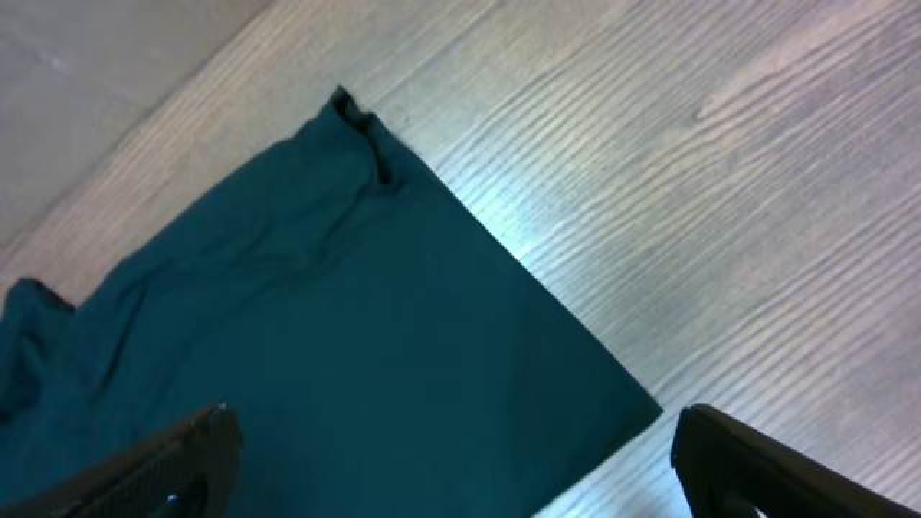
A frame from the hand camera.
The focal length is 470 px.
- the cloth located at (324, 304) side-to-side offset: 5.3 in to the left.
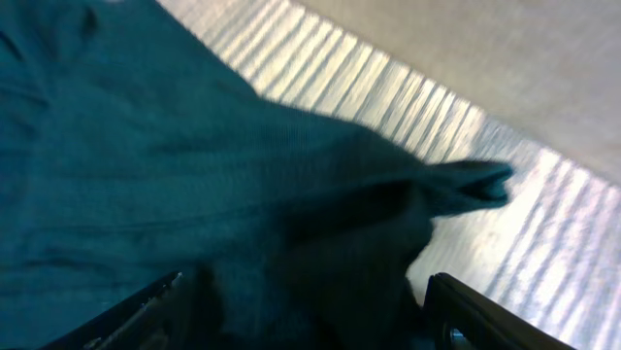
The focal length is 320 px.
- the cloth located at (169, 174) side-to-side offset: 2.0 in to the left.
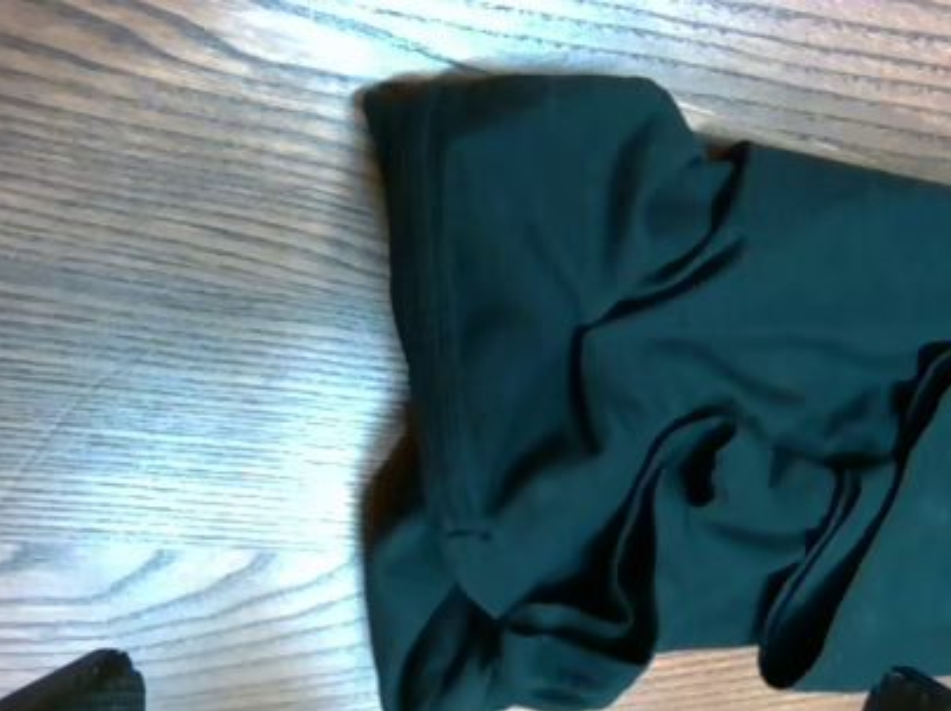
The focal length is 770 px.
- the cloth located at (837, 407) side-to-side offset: 4.8 in to the right.
